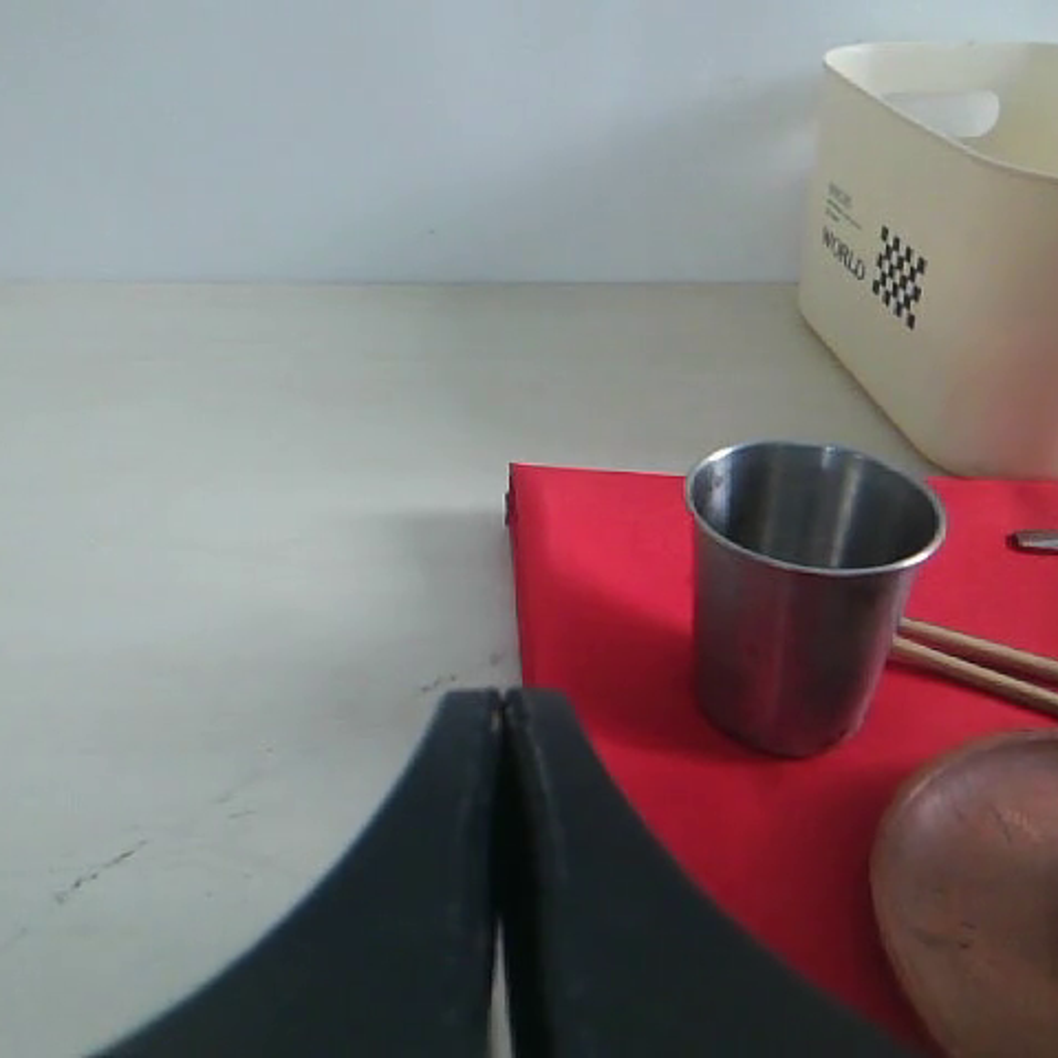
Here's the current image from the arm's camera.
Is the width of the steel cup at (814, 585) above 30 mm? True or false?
true
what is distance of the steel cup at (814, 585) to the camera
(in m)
0.301
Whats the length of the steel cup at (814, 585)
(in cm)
9.7
